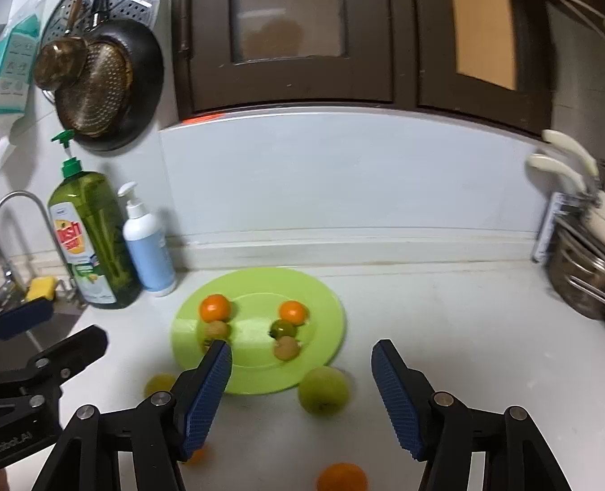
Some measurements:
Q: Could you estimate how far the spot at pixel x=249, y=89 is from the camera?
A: Maybe 39.7 cm.
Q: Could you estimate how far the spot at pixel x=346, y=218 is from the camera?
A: Maybe 44.1 cm.
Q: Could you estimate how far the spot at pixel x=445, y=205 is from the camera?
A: Maybe 42.5 cm.
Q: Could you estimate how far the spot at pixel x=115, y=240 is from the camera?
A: Maybe 34.9 cm.
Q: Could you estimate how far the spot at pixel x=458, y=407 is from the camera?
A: Maybe 6.3 cm.
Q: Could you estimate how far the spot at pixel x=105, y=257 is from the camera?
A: Maybe 33.4 cm.
